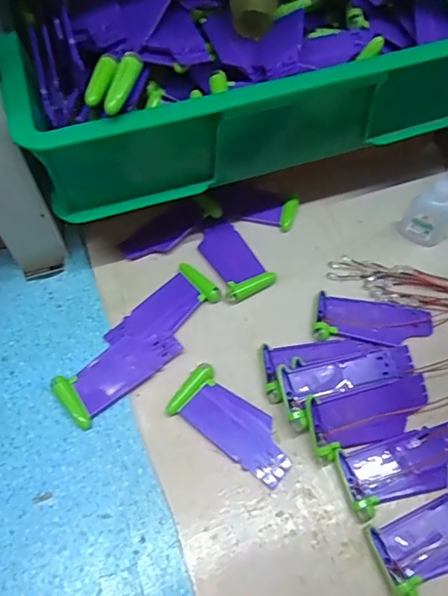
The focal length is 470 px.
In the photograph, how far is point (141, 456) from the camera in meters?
0.316

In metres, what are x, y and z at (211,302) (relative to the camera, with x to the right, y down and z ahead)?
(-0.010, 0.004, 0.374)

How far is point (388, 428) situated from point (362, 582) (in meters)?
0.095

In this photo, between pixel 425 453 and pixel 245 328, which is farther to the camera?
pixel 245 328

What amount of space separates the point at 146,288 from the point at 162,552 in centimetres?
19.2

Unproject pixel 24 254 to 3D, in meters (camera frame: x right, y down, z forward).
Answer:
(-0.160, -0.035, 0.376)

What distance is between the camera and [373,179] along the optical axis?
50.9cm

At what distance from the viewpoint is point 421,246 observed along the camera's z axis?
40.4 cm

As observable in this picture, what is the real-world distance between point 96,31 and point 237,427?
29.2 cm

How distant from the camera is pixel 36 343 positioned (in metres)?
0.359

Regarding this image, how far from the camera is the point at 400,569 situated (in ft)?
0.911

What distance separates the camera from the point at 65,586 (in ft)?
0.909

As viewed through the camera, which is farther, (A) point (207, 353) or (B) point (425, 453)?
(A) point (207, 353)

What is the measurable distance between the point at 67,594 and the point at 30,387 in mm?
137

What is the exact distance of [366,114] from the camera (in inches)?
13.61

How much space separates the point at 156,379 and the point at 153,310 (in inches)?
2.21

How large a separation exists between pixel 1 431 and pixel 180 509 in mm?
135

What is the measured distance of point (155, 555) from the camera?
0.935 feet

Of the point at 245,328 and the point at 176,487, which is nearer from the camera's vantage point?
the point at 176,487

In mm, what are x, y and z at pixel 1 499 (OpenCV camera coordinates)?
(-143, 130, 302)

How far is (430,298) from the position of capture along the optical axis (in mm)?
372
